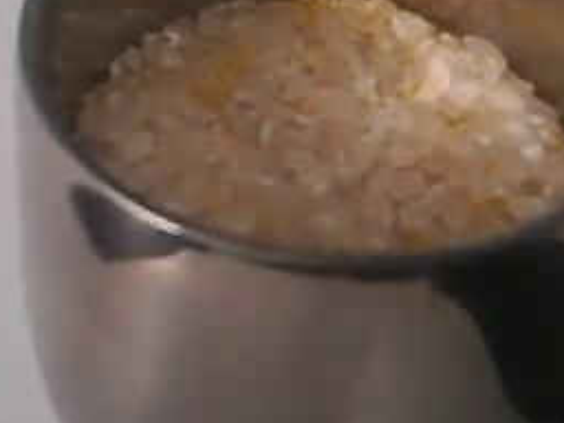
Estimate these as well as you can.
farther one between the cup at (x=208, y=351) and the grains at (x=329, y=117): the grains
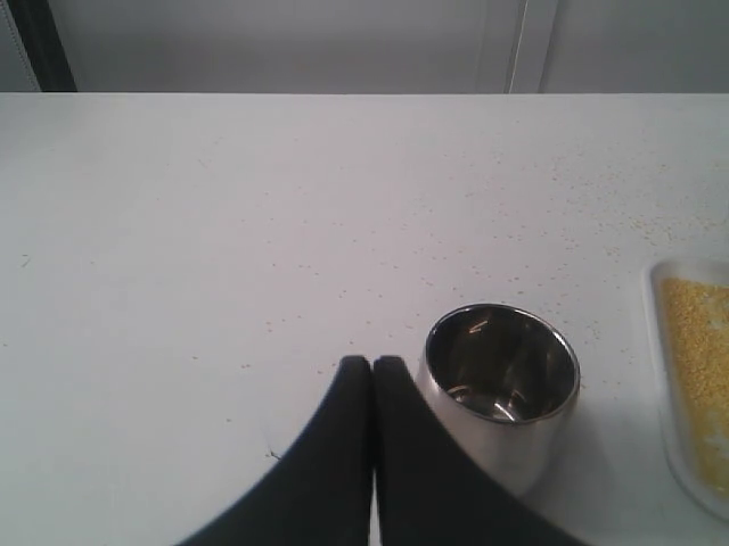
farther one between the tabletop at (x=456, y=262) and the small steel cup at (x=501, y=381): the tabletop
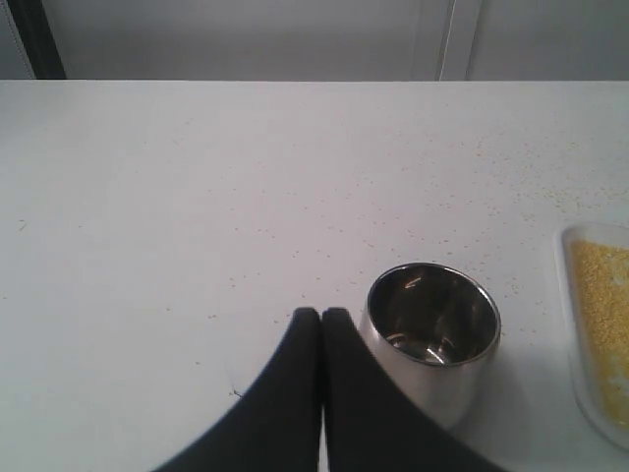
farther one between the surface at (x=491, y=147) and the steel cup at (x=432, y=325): the surface at (x=491, y=147)
